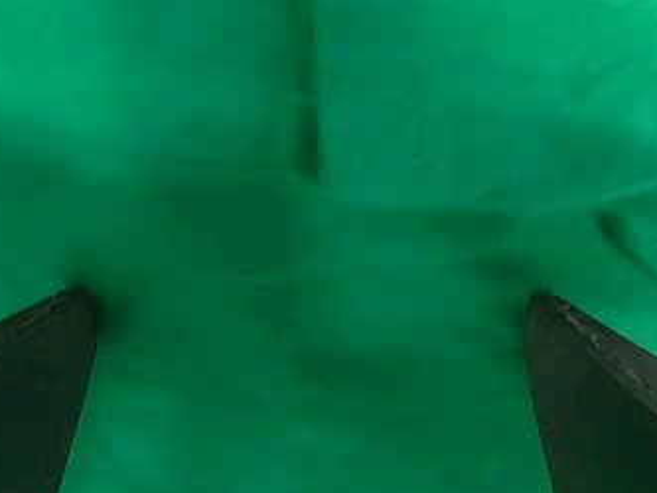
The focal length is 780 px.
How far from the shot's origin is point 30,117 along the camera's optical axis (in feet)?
0.456

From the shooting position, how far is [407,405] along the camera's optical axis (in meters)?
0.161

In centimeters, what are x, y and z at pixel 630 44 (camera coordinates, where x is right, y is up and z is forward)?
(5.4, 3.6, 13.6)

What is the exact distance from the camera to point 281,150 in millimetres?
142

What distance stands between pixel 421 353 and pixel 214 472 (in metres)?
0.051

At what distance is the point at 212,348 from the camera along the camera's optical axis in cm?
15.7

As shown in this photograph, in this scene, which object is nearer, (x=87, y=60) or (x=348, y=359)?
(x=87, y=60)

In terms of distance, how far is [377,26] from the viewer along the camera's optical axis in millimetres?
135

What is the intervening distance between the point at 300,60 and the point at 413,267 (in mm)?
44

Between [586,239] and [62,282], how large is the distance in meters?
0.102

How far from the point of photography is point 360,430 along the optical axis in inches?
6.45

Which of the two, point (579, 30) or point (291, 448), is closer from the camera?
point (579, 30)

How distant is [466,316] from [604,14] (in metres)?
0.062

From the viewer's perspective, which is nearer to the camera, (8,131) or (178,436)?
(8,131)

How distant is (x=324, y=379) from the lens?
0.159m

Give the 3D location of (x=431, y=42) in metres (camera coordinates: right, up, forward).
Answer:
(0.018, 0.036, 0.136)

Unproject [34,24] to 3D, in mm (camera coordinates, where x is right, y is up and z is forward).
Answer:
(-52, 39, 136)

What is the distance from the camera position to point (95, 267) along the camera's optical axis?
150 mm

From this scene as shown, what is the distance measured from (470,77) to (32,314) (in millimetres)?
86

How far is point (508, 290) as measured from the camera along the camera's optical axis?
0.152 meters

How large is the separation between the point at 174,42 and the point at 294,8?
0.022 meters
